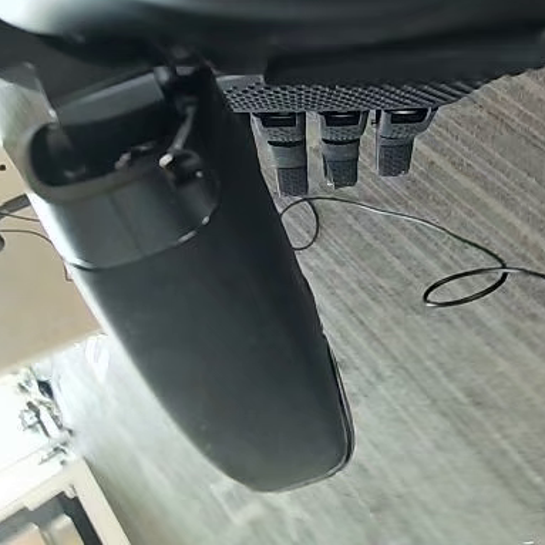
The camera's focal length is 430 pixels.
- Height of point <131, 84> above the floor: 57.6 cm
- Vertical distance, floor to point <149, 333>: 58.1 cm
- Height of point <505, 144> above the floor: 0.0 cm
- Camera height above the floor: 61.2 cm
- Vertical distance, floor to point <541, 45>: 53.6 cm
